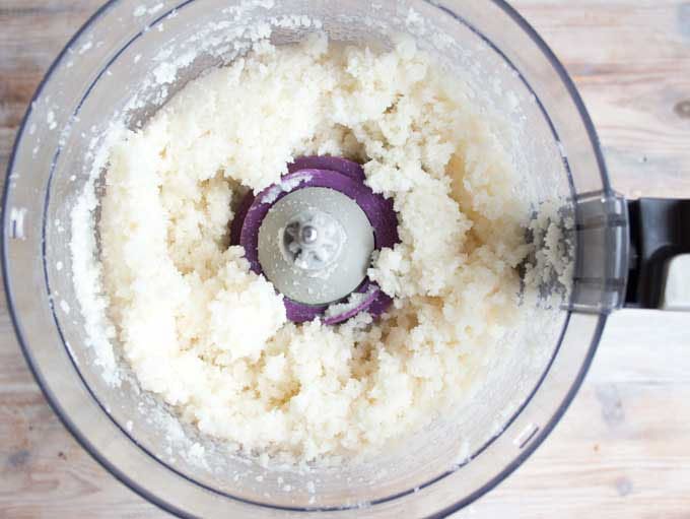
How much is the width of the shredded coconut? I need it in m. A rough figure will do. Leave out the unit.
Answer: 0.15
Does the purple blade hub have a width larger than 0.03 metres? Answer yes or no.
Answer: Yes.
